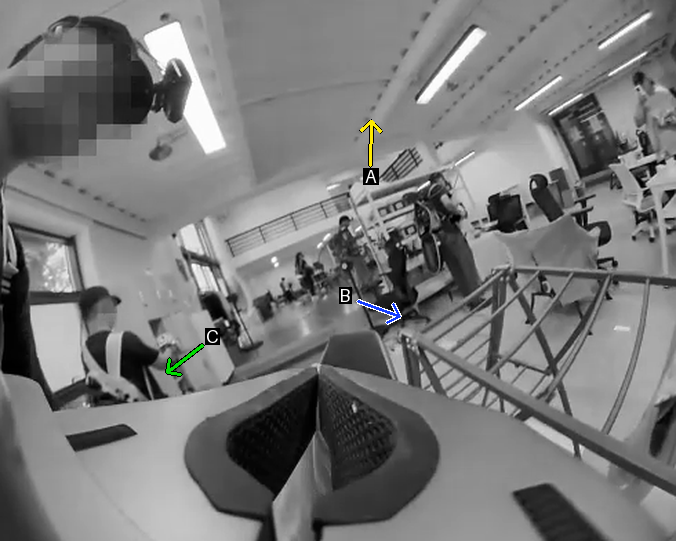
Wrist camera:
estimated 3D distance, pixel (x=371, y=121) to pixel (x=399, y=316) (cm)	284
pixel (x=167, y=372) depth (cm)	146
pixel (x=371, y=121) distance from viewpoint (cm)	270
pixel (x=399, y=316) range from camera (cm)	262
